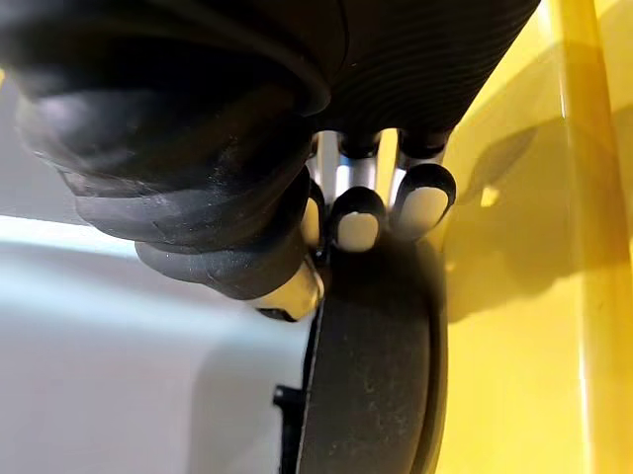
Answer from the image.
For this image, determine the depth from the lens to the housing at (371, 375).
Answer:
14 centimeters
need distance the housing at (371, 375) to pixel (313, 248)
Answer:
7 centimeters
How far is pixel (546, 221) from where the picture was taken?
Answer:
12 centimeters
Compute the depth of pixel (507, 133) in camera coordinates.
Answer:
15 centimeters
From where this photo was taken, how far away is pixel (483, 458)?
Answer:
13 centimeters
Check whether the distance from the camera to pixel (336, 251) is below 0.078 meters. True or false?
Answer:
False
